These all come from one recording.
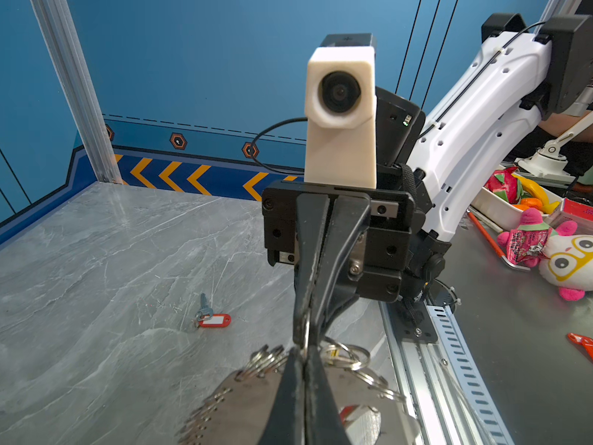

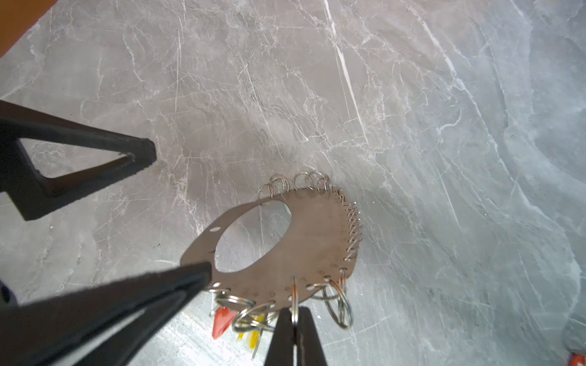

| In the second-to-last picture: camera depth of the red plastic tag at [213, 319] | 15.9 inches. |
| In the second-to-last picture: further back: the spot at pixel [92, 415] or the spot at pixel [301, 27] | The spot at pixel [301, 27]. |
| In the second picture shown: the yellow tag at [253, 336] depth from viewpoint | 9.1 inches. |
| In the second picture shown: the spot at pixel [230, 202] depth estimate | 10.5 inches. |
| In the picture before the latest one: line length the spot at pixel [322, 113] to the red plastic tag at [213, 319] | 14.3 inches. |
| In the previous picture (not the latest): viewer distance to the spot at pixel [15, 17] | 19.2 inches. |
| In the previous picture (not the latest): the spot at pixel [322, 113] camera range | 5.4 inches. |
